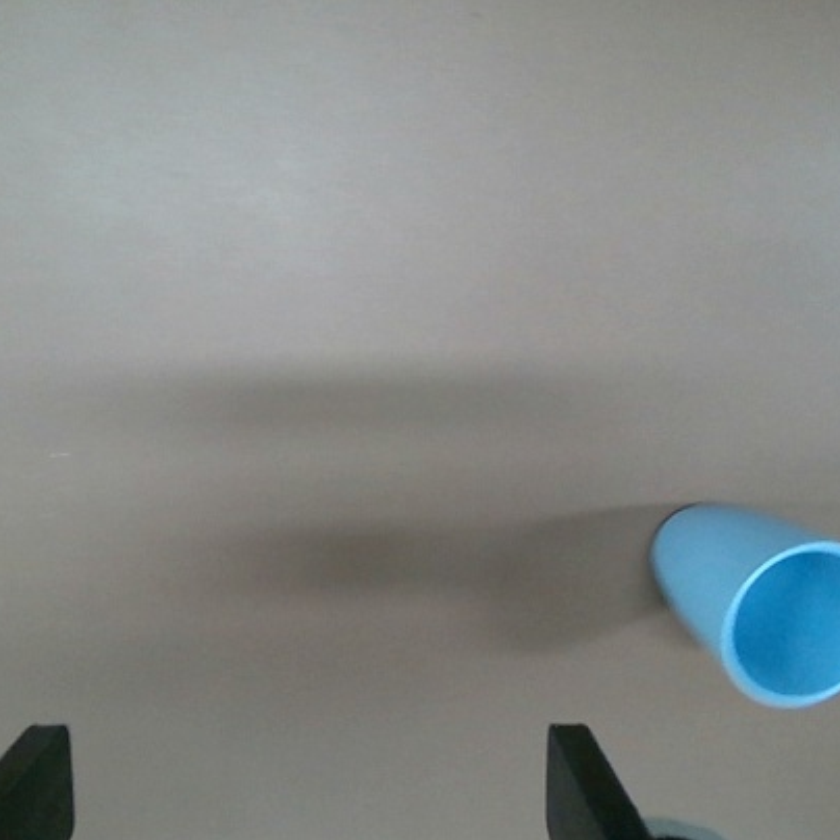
The blue cup seen at (776, 608): left or right of the hand?
right
Question for the scene: gripper goes 40 cm ahead in its facing direction — is the blue cup seen at (776, 608) still beyond it?
No.
